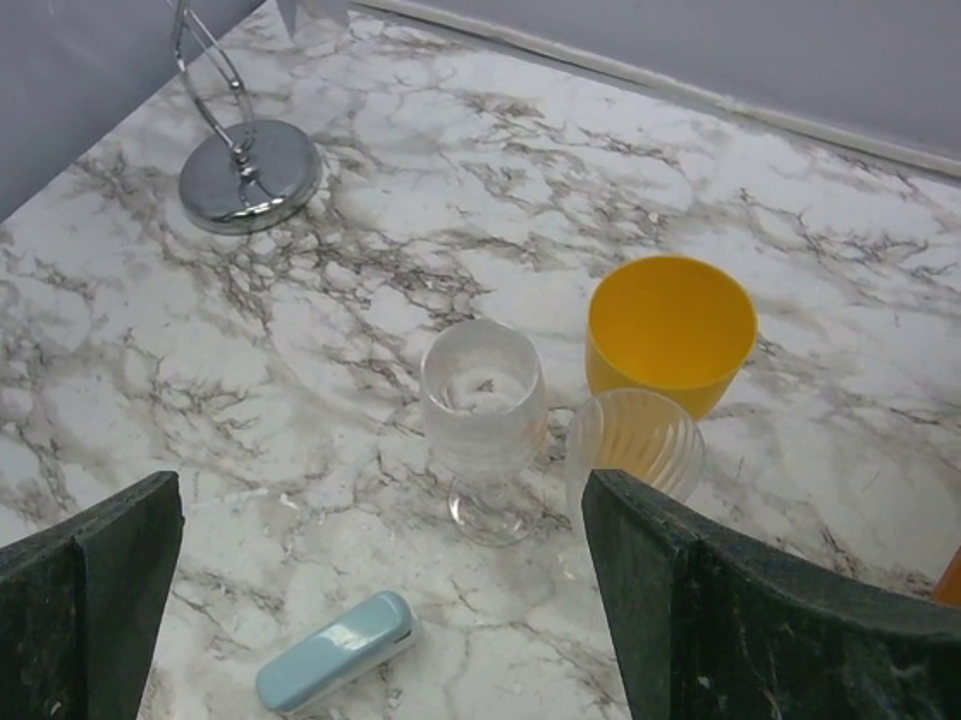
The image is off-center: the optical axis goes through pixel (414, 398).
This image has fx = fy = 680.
<question>Output the position of the yellow cup relative to the camera: x, y, z in millimetres, axes x right, y down, z forward.</question>
<answer>(145, -41, 378)</answer>
